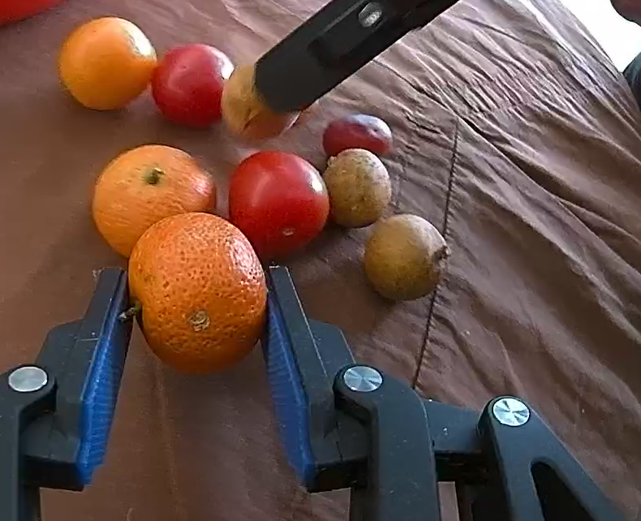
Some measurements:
Prompt: From this vantage point, how far off is the spot at pixel 221,9 (centimetres)? No need to be exact. Digits only.
Response: 21

Prompt: In terms of distance to the camera, which is greater: the spot at pixel 365,148 or the spot at pixel 105,227?
Response: spot at pixel 365,148

Prompt: Tell me the distance from the camera to the spot at pixel 565,173. (in centimetres) No need to be exact. Digits only.
Response: 21

Prompt: Which one is more in the foreground, the spot at pixel 16,137 or the spot at pixel 395,426?
Response: spot at pixel 395,426

Prompt: I'm checking: the spot at pixel 311,410 further than 10 centimeters from the camera? Return a boolean.
Response: False

Prompt: What distance is there between the spot at pixel 16,137 and the spot at pixel 311,410 (centimetres)? No need to be exact. Digits only.
Response: 15

